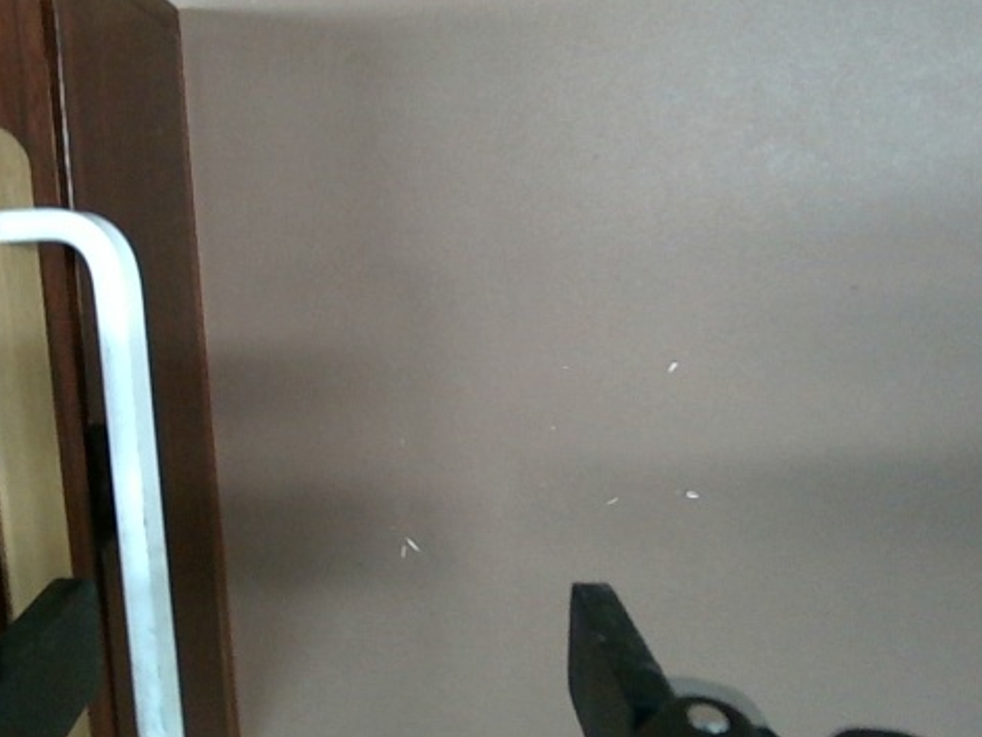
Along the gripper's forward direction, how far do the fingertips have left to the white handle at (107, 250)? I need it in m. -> 0.030 meters
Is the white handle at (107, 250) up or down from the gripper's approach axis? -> up
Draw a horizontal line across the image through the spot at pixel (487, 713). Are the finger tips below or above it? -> above
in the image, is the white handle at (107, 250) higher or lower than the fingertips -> higher
